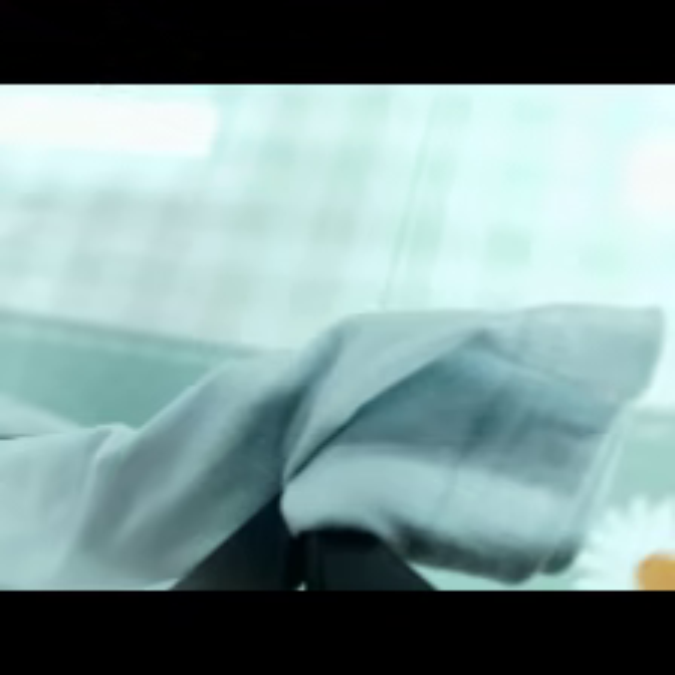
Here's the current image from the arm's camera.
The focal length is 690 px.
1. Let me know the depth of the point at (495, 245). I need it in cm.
60.0 centimetres
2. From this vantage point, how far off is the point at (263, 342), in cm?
60.9 centimetres
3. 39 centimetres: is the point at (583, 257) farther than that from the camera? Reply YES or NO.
YES
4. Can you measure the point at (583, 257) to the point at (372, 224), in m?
0.182 metres
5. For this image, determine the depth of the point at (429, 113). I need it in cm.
65.9 centimetres
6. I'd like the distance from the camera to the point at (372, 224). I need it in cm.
63.1 centimetres
